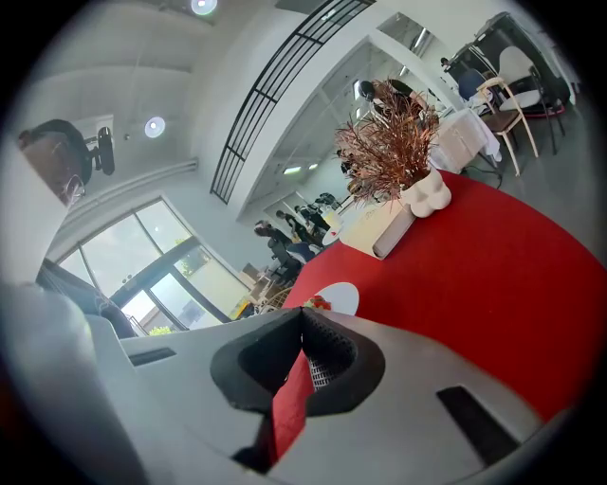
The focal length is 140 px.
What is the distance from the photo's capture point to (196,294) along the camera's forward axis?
258.9 centimetres

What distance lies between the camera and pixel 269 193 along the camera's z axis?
16.101ft

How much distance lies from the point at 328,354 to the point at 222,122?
4.327m

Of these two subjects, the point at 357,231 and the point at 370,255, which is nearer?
the point at 370,255

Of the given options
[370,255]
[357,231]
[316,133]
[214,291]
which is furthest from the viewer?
[316,133]

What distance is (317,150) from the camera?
14.818 feet

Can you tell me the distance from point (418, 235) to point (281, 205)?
16.537 feet

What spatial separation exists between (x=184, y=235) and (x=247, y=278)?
6.492ft

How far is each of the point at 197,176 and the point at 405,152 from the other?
17.295 ft

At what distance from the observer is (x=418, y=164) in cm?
19.9

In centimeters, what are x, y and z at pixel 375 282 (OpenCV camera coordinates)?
(14.4, 8.8, 26.3)

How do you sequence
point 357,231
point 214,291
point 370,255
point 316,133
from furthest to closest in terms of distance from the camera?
1. point 316,133
2. point 214,291
3. point 357,231
4. point 370,255

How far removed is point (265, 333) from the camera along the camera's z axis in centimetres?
6.7

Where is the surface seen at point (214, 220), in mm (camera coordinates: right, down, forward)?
(-2359, -496, 3434)

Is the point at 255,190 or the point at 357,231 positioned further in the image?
the point at 255,190

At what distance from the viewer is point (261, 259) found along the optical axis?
3655mm

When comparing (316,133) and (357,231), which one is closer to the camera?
(357,231)

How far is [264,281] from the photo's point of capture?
3.018 m

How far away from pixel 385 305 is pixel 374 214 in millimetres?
264

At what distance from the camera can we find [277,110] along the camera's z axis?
219.8 centimetres

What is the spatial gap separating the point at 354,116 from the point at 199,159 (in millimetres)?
4978

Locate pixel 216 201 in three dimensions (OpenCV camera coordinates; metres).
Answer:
(-2.530, -1.098, 3.727)

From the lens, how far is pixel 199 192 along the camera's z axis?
137.96 inches
